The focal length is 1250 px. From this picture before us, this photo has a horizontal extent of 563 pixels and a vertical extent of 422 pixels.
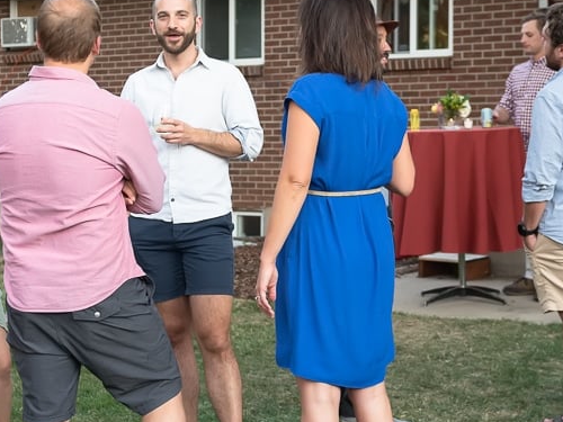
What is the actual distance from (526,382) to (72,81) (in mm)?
3737

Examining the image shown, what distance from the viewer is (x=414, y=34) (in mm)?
14064

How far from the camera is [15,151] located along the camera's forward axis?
381cm

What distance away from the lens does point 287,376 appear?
722cm

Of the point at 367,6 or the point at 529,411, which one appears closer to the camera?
the point at 367,6

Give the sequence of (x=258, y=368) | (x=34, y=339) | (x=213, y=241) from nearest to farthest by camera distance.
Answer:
(x=34, y=339) < (x=213, y=241) < (x=258, y=368)

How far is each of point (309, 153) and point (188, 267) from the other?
1.24 m

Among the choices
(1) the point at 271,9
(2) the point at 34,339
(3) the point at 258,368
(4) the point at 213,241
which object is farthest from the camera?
(1) the point at 271,9

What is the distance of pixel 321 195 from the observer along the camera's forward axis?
4.06m

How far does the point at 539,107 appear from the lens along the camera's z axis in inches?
221

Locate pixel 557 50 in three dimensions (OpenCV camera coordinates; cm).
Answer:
(125, -73, 560)

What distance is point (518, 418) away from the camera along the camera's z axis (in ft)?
19.9

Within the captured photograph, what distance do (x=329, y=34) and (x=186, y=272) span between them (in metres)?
1.45

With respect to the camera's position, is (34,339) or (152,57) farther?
(152,57)

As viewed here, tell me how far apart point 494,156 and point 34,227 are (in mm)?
5625

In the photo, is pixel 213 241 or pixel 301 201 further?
pixel 213 241

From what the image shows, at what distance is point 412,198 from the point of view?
920cm

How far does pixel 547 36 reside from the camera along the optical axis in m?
5.61

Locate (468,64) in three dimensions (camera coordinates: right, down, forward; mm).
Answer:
(2048, -1600, 13543)

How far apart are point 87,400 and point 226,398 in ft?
5.52

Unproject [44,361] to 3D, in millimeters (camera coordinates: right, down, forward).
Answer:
(-722, 460, 3912)

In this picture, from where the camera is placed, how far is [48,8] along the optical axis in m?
3.92

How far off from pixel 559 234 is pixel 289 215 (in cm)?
208
